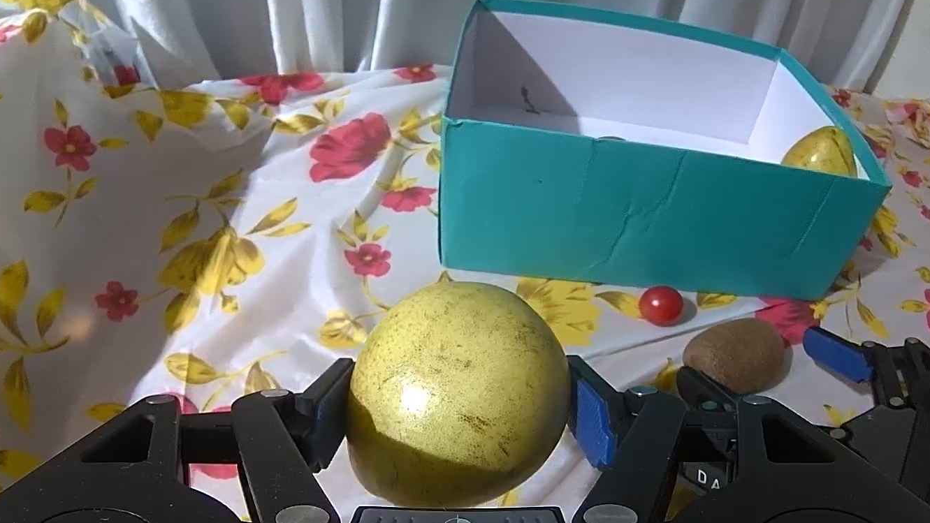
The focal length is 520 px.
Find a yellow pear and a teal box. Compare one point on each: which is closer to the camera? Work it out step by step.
Yellow pear: pixel (460, 389), depth ≈ 10.7 cm
Teal box: pixel (619, 149), depth ≈ 25.2 cm
Comparison: 10.7 < 25.2
Closer to the camera: yellow pear
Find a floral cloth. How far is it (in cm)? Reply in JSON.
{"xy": [106, 237], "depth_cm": 31.1}
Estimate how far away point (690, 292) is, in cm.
32.1
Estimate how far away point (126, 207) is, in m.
0.333
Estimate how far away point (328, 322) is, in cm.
29.7
